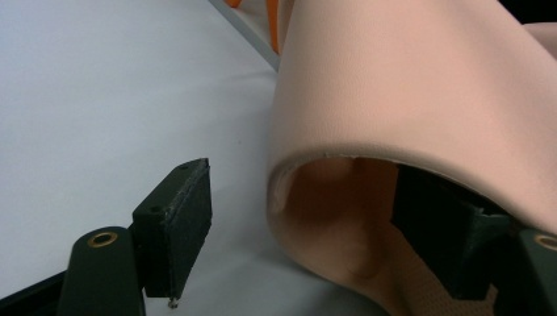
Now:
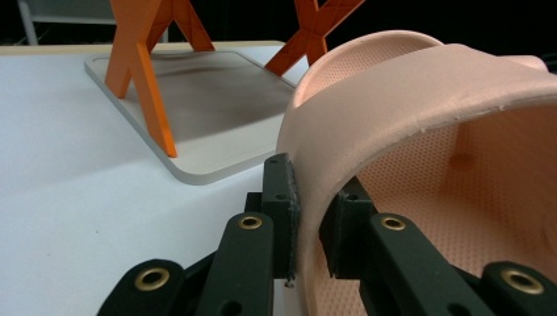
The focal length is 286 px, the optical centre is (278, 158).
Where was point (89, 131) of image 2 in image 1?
[206, 40]
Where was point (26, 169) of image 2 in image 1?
[158, 71]
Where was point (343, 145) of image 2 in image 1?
moved
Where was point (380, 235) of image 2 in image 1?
on the gripper
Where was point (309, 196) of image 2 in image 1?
moved
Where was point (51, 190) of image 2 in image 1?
[186, 95]
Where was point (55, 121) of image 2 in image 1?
[172, 27]
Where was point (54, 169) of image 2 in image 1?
[183, 74]
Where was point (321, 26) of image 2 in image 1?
out of view
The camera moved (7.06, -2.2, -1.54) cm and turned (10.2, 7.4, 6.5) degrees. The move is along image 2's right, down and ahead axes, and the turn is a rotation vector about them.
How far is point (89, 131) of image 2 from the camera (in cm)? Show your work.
Same point in image 1: (206, 40)
Lens distortion: small
Corrected for the turn = (206, 40) rotated by (-10.2, -7.4, -6.5) degrees = (160, 103)
Disparity in x = 160 − 89 = 71 px
Pixels from centre = 160 − 278 = -118 px
Depth = (focal length × move right − pixels from centre × move ahead) / disparity = (286 × 7.06 − (-118) × (-1.54)) / 71 = (2019.16 − 181.72) / 71 = 1837.44 / 71 = 25.9 cm
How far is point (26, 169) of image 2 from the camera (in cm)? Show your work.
Same point in image 1: (158, 71)
Lens distortion: small
Corrected for the turn = (158, 71) rotated by (-10.2, -7.4, -6.5) degrees = (110, 137)
Disparity in x = 110 − 26 = 84 px
Pixels from centre = 110 − 278 = -168 px
Depth = (focal length × move right − pixels from centre × move ahead) / disparity = (286 × 7.06 − (-168) × (-1.54)) / 84 = (2019.16 − 258.72) / 84 = 1760.44 / 84 = 21.0 cm
